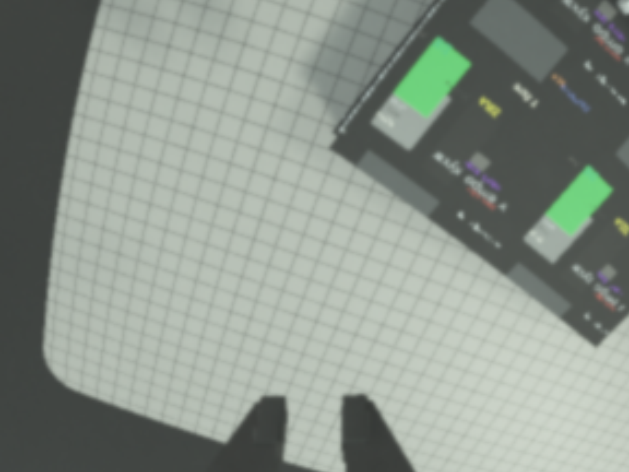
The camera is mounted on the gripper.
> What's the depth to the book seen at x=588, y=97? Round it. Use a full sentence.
The camera sees the book seen at x=588, y=97 at a depth of 15 cm.
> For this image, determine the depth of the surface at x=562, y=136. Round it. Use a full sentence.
The surface at x=562, y=136 sits 16 cm from the camera.
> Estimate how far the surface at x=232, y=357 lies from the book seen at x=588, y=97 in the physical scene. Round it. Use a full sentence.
The estimated distance from the surface at x=232, y=357 to the book seen at x=588, y=97 is 16 cm.
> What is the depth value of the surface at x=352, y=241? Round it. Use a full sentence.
The depth of the surface at x=352, y=241 is 20 cm.
